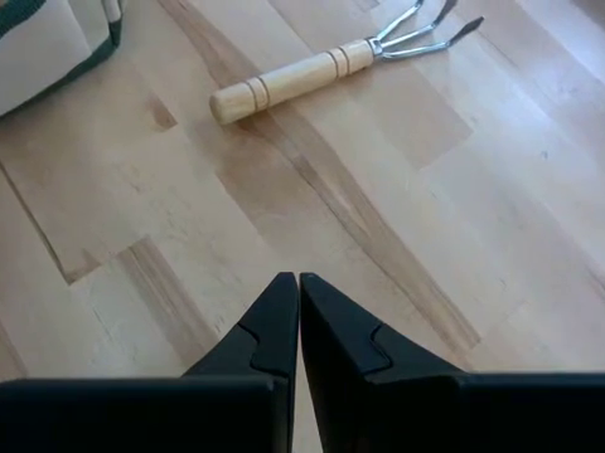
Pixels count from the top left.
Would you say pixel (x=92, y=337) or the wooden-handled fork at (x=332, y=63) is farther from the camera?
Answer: The wooden-handled fork at (x=332, y=63), I'd say.
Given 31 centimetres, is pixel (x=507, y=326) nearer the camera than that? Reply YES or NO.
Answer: YES
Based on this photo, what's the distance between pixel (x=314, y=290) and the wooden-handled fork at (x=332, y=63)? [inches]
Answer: Looks like 6.1 inches.
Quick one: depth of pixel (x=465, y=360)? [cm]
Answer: It's roughly 19.4 centimetres from the lens.
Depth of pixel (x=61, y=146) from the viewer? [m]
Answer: That's 0.198 metres.
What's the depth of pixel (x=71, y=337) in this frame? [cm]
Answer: The depth is 17.3 centimetres.
